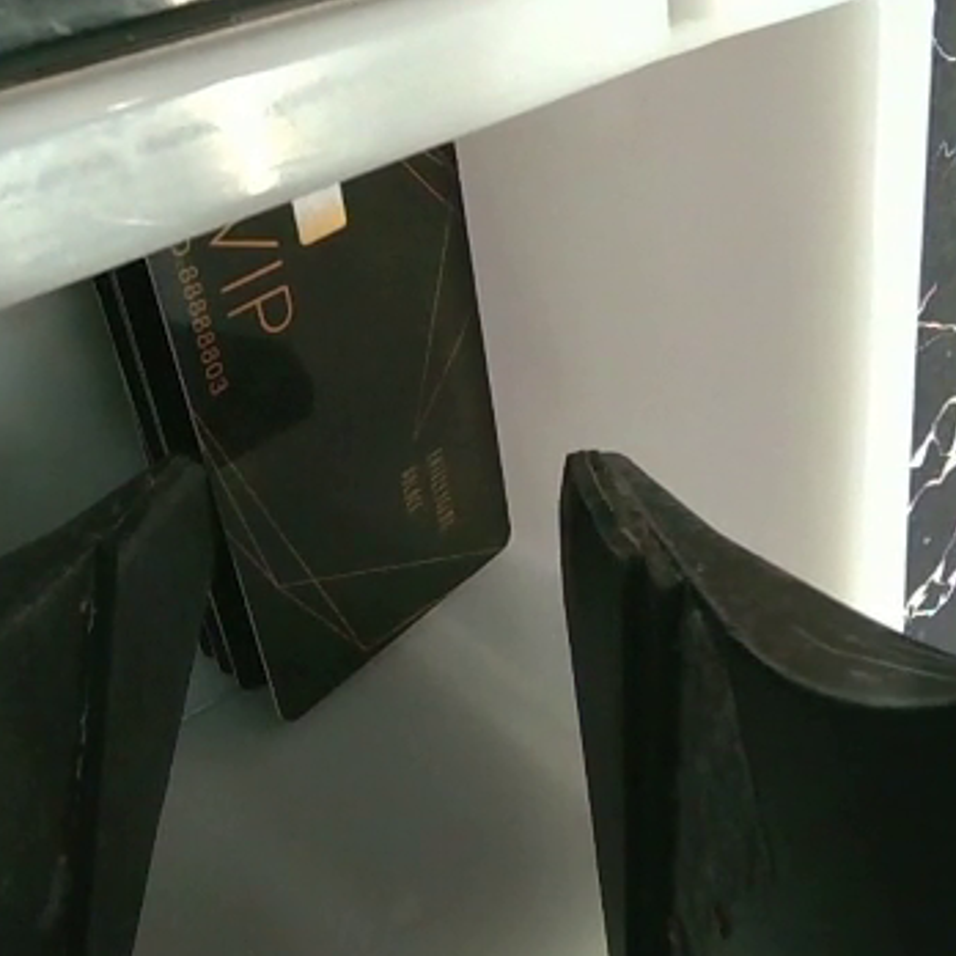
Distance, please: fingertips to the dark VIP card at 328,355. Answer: Approximately 18 millimetres.
